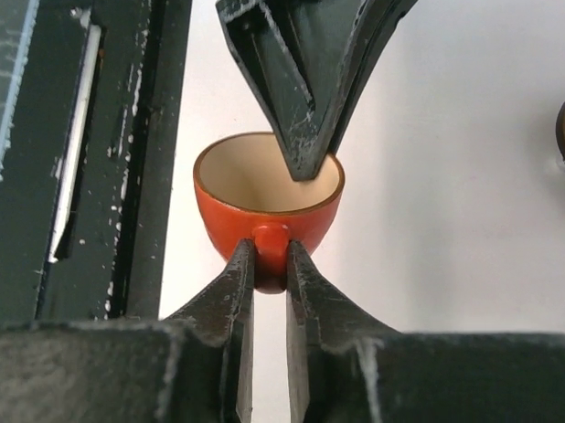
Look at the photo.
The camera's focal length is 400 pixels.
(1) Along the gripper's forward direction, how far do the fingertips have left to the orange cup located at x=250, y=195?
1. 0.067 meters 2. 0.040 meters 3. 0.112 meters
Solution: 2
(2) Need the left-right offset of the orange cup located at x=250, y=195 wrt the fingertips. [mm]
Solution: left 11 millimeters
